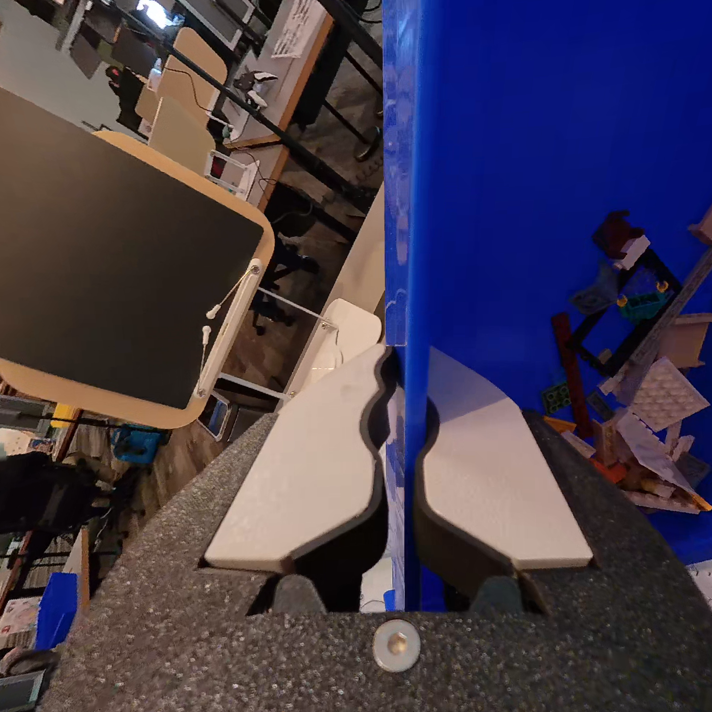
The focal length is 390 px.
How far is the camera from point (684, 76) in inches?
6.52

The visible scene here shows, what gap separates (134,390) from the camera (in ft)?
1.884

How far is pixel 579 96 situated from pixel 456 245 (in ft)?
0.262

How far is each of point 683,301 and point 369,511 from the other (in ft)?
0.703

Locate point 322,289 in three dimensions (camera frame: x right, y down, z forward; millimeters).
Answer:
(-183, -399, 2487)

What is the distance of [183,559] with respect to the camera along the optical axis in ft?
0.214

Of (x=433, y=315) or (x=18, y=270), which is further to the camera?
(x=18, y=270)

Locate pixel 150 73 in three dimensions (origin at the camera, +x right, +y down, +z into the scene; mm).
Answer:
(-1652, -2310, 3621)

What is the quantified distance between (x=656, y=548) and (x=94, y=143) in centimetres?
63.2

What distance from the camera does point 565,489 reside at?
0.229ft

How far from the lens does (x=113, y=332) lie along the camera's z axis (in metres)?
0.554

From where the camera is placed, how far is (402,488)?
0.104m

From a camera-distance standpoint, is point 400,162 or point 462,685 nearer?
point 462,685

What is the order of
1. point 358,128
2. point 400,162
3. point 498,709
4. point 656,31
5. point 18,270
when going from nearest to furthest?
1. point 498,709
2. point 400,162
3. point 656,31
4. point 18,270
5. point 358,128

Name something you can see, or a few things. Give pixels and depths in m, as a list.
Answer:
- blue bin (591, 112): 0.167 m

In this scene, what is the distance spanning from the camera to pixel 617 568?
0.056 m

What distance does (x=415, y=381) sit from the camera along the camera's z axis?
0.296ft
